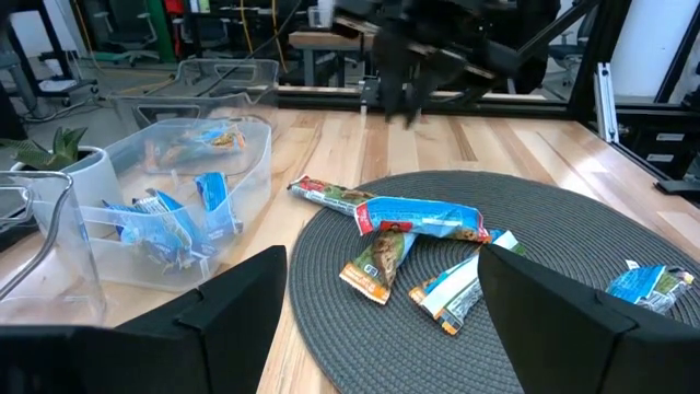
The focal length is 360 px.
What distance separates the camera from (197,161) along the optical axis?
45.3 centimetres

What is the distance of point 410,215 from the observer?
0.334m

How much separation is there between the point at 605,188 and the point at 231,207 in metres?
0.458

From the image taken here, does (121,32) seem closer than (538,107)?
No

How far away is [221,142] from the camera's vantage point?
432 mm

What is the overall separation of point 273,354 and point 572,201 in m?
0.378

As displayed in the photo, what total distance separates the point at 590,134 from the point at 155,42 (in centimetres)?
535.3

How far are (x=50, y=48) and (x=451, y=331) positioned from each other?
4.807 metres

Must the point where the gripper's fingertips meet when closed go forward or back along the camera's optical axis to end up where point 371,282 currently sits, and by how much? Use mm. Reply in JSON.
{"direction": "forward", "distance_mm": 175}

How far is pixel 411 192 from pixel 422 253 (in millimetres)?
117

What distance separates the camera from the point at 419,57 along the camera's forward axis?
13.48 inches

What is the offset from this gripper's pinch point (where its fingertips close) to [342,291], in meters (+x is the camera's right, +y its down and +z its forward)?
(-0.018, 0.057, 0.185)

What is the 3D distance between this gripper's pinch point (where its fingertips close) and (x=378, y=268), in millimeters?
187

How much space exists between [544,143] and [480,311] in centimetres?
40.9

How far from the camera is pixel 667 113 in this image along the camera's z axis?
67.4 centimetres

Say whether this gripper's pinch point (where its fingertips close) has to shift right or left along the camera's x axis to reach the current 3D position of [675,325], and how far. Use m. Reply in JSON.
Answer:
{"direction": "right", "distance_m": 0.045}

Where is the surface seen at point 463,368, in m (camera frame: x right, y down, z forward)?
(0.074, 0.113, 0.236)

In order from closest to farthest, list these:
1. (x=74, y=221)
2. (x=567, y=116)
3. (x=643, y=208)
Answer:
(x=74, y=221)
(x=643, y=208)
(x=567, y=116)

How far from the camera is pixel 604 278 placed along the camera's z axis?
31.0 cm

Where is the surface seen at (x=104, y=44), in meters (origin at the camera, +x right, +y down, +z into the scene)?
(-3.254, -2.044, 4.594)

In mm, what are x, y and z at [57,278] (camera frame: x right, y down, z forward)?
(-257, 68, 305)

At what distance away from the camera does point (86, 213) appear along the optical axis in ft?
0.992

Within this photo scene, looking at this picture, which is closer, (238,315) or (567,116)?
(238,315)

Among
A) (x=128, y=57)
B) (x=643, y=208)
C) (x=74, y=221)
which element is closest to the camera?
(x=74, y=221)

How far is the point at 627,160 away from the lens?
0.527m

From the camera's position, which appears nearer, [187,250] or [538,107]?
[187,250]

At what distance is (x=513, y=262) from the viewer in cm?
9.1
